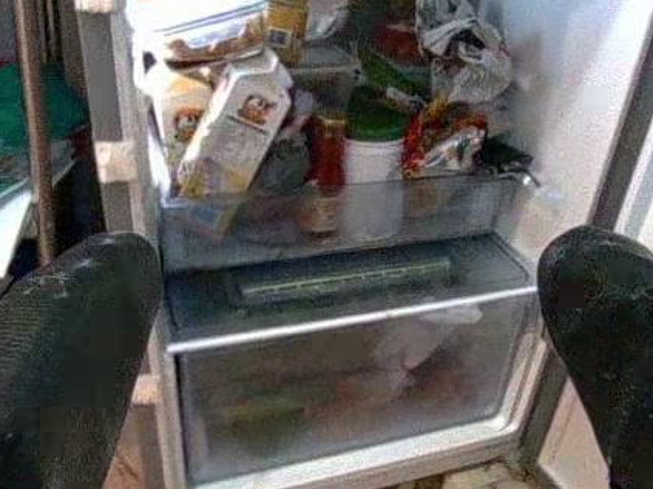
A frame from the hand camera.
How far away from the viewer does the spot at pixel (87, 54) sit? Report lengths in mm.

Approximately 480 millimeters

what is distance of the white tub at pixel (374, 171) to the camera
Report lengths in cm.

Approximately 78.5 centimeters

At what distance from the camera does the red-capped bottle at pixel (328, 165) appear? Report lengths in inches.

Approximately 30.0 inches

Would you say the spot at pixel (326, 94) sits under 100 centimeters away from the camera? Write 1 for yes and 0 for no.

1

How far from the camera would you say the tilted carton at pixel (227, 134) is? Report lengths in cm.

Approximately 69.7 centimeters

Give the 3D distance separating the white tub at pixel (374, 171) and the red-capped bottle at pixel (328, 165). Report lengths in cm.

Approximately 6.2 centimeters

